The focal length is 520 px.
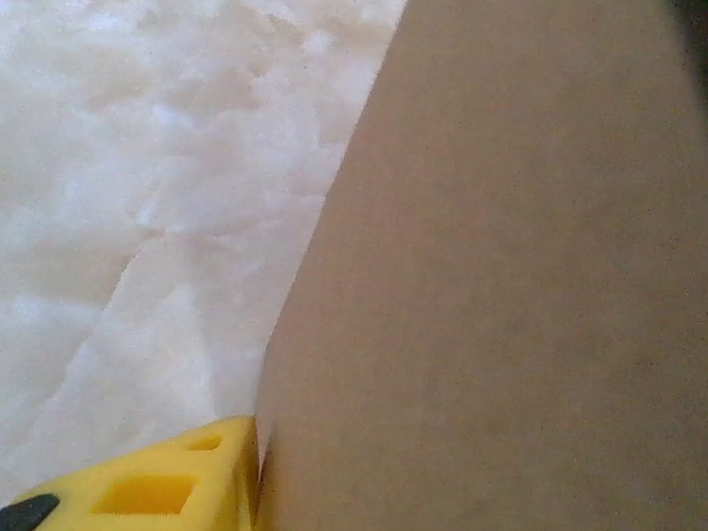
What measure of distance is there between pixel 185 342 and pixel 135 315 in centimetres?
1.8

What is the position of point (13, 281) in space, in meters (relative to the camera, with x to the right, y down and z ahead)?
(-0.105, 0.005, 0.153)

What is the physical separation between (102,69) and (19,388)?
0.126 meters

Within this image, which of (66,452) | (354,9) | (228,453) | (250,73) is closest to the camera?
(228,453)

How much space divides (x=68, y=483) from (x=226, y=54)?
193mm

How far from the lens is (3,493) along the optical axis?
0.423 ft

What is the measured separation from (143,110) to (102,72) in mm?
25

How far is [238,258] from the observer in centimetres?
17.6

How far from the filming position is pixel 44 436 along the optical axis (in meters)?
0.137

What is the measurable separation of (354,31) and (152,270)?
15.1 cm

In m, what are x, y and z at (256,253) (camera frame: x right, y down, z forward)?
(-0.034, -0.004, 0.178)

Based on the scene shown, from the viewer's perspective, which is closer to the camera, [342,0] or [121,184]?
[121,184]

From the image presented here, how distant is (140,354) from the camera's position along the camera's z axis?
15.3 centimetres

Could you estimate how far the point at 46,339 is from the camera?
14.8cm

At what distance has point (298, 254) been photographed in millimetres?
182

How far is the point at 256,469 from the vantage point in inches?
3.80

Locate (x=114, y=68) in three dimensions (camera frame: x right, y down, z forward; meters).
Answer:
(-0.095, -0.079, 0.199)

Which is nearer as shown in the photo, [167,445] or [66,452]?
[167,445]

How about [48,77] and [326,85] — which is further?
[326,85]

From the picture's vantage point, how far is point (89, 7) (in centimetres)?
21.1

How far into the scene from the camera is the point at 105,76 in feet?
0.644

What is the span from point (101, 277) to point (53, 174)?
44mm

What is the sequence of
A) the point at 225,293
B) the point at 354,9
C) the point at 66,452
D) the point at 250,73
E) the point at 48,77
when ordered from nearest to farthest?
the point at 66,452, the point at 225,293, the point at 48,77, the point at 250,73, the point at 354,9
